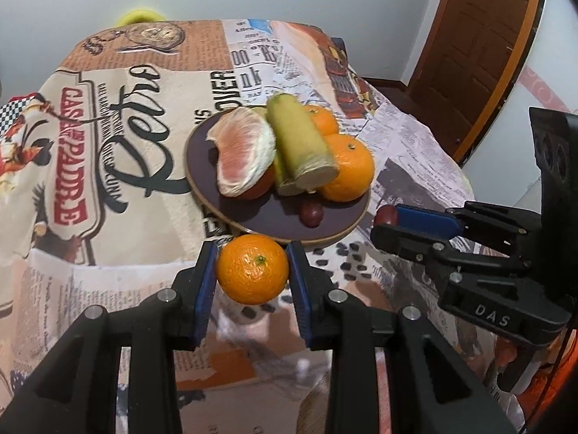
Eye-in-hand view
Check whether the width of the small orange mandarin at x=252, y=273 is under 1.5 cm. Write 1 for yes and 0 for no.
0

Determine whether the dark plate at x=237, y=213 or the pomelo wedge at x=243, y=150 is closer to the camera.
The pomelo wedge, it seems.

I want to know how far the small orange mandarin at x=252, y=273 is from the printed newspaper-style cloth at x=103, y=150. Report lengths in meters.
Somewhere around 0.233 m.

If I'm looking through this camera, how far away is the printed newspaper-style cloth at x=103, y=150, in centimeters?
That's 24.2 cm.

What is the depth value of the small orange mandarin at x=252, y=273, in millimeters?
Roughly 99 mm.

